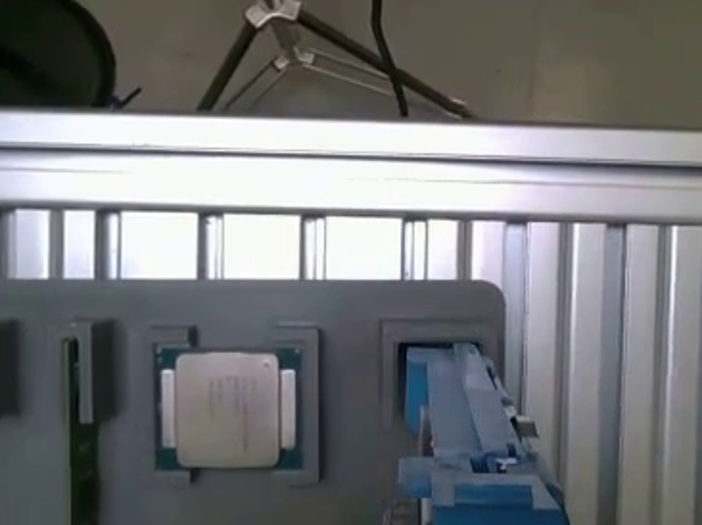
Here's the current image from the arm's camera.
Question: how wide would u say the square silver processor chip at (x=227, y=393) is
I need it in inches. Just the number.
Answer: 1.5

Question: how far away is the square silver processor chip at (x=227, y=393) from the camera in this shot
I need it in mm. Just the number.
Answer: 264

